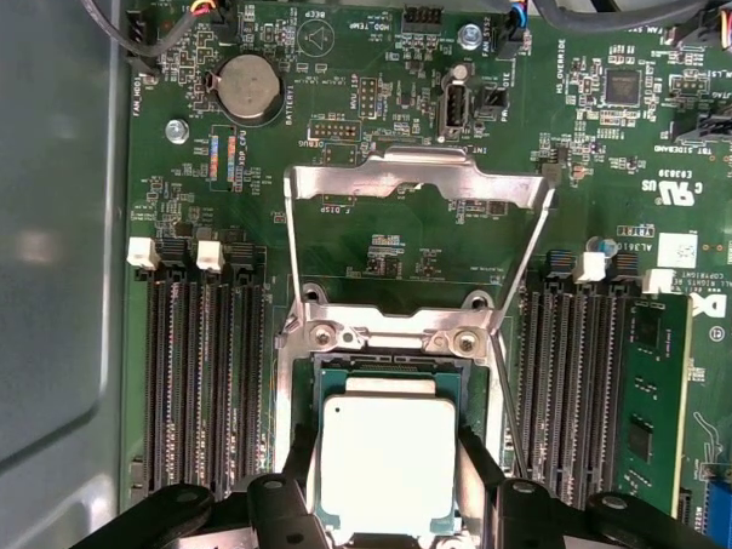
(1) How far is the spot at column 360, row 498 from where the picture was taken?
Options: 15.3 cm | 65.8 cm | 40.4 cm | 24.8 cm
Solution: 15.3 cm
(2) How much distance separates the camera from the spot at column 576, row 35?
Options: 58.9 cm | 16.1 cm | 8.4 cm | 30.8 cm
Solution: 16.1 cm
(3) In this picture, how far from the camera is the spot at column 280, row 1?
Options: 33.0 cm | 68.6 cm | 15.9 cm
Solution: 15.9 cm
(4) Guess how far the spot at column 156, row 347 is from the lens.
Options: 8.0 cm | 15.8 cm | 31.0 cm
Solution: 15.8 cm
(5) Please tell me the depth of the spot at column 302, row 62 as seen from the camera.
Options: 15.9 cm | 9.2 cm
Solution: 15.9 cm
